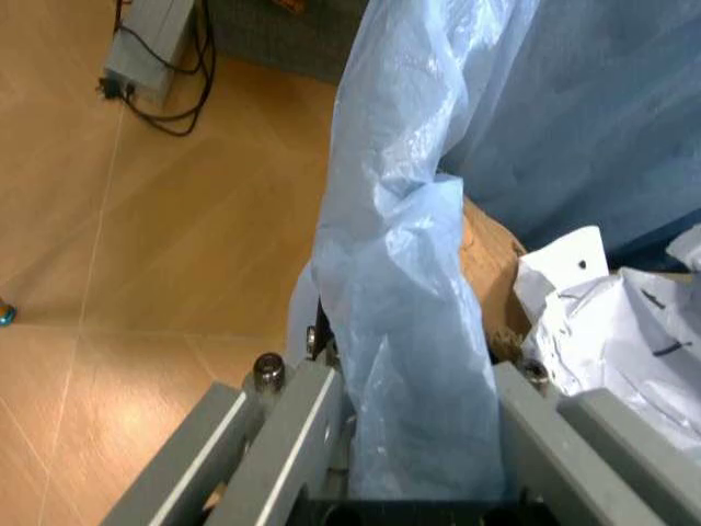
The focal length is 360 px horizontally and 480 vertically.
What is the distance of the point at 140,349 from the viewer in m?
0.74

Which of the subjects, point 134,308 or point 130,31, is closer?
point 134,308

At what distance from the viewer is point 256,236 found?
2.896 feet

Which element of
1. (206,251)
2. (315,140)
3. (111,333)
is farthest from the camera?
(315,140)

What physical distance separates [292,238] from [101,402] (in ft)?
1.58

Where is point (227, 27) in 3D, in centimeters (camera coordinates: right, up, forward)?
(-32.9, 47.7, 94.4)

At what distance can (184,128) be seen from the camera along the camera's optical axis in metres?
0.90

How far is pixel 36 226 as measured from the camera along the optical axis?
744 mm

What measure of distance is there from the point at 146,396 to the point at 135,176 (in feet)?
1.26

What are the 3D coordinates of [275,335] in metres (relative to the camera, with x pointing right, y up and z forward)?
(-0.174, -0.121, 0.830)

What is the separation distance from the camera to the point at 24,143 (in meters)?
0.78

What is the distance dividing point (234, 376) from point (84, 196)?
452 millimetres

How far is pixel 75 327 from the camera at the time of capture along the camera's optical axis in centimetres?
71.7

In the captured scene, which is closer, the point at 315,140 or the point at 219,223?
the point at 219,223

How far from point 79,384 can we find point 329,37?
33.44 inches

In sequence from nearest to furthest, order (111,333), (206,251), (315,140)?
1. (111,333)
2. (206,251)
3. (315,140)

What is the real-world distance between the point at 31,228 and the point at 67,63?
330 mm

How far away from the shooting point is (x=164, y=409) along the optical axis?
2.381 ft

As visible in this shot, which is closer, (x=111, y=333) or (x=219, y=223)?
(x=111, y=333)

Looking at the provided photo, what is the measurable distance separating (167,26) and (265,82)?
261mm

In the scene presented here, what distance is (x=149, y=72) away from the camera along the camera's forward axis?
0.86 metres

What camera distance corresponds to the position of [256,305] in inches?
33.04

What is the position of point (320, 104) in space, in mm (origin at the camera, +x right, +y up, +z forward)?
(-88, 356, 1046)
